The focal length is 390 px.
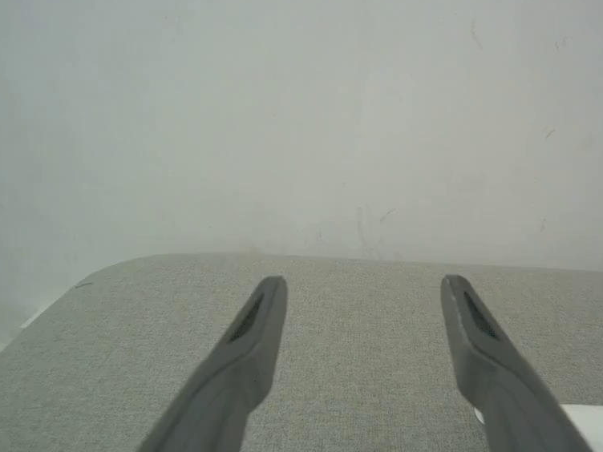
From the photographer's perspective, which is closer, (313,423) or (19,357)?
(313,423)

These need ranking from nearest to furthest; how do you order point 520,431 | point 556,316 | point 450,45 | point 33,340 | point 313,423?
point 520,431 → point 313,423 → point 556,316 → point 33,340 → point 450,45

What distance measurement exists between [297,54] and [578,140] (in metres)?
0.361

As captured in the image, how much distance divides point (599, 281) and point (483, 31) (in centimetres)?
29.3

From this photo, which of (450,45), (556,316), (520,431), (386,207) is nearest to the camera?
(520,431)

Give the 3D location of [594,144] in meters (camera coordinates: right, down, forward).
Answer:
(0.368, -0.105, 0.439)

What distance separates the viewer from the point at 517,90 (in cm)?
42.8

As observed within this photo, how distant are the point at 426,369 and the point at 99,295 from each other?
0.299 m

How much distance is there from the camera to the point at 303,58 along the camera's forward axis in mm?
456

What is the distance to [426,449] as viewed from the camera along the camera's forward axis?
0.206 m

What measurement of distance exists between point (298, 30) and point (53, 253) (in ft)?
1.597

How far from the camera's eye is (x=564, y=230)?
0.502 m

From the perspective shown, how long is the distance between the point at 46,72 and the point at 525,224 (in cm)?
63.0

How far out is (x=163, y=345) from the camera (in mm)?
312

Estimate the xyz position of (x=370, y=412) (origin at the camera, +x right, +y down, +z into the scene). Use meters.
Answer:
(0.041, 0.113, 0.233)

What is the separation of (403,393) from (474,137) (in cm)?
34.5

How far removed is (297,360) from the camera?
0.920 ft

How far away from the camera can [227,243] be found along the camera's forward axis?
59.9 centimetres

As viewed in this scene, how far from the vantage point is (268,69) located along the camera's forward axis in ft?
1.538

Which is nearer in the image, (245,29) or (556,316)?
(556,316)

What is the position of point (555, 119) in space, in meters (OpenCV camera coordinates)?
(0.308, -0.132, 0.434)

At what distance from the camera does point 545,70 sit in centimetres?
41.1
